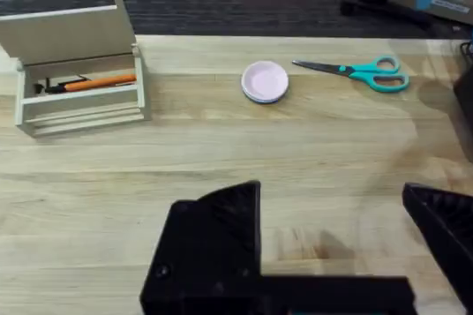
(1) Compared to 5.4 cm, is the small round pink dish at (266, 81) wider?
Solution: yes
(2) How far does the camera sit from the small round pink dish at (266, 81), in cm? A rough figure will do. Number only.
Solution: 57
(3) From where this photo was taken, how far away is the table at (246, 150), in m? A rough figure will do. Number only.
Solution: 0.52
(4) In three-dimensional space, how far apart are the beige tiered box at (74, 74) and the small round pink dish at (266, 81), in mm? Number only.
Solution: 325
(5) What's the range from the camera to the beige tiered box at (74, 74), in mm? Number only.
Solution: 543
